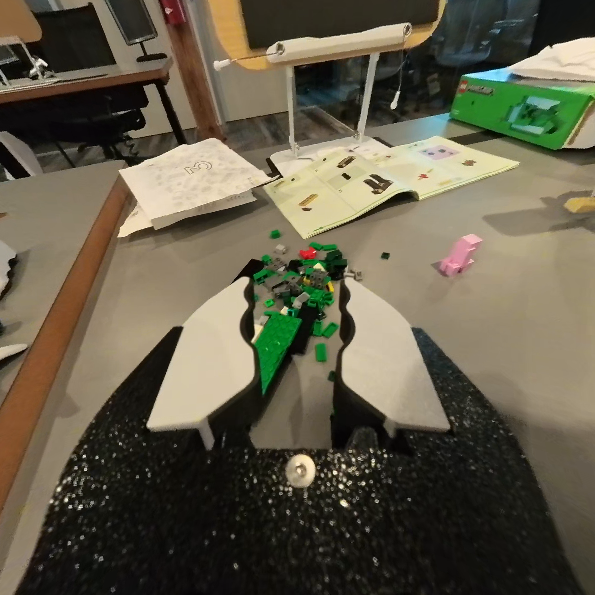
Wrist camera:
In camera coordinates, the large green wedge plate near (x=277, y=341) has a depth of 21.4 cm.
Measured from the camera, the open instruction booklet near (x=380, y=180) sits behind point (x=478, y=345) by 15.5 cm.
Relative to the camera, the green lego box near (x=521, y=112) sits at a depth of 45.3 cm.
